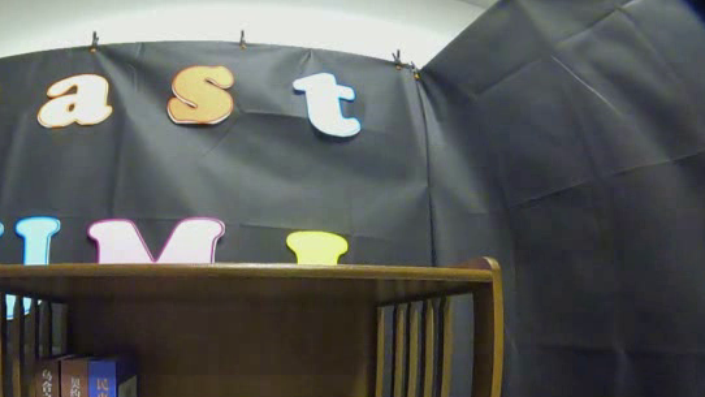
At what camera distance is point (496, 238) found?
3.947 feet

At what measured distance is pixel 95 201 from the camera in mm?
991

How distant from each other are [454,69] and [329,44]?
1.577 ft

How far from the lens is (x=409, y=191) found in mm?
1332

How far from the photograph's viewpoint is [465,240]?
1.264 metres

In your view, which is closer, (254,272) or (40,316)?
(254,272)

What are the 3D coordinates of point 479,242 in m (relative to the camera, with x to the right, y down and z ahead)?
(0.384, 0.125, 1.245)

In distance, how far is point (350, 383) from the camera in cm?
66.6

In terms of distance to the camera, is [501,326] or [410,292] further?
[410,292]

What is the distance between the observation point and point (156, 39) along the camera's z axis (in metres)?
1.385

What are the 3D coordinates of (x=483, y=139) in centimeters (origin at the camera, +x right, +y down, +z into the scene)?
(44.4, -24.5, 137.7)

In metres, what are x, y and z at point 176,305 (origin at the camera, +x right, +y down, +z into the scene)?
(-0.288, 0.197, 0.634)

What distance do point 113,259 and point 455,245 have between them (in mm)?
965

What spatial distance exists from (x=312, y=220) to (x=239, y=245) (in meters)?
0.219

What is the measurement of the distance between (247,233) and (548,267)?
789 mm

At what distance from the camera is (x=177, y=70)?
1.283 m

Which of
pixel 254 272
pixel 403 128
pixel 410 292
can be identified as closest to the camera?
pixel 254 272

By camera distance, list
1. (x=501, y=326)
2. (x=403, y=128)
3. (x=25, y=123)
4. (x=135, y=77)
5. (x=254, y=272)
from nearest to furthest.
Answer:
(x=254, y=272)
(x=501, y=326)
(x=25, y=123)
(x=135, y=77)
(x=403, y=128)

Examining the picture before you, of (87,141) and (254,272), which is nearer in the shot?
(254,272)

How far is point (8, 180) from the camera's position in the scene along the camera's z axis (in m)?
0.926

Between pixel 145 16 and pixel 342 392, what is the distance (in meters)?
1.668

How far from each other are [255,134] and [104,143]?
1.440 ft

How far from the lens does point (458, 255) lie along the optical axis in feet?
4.099
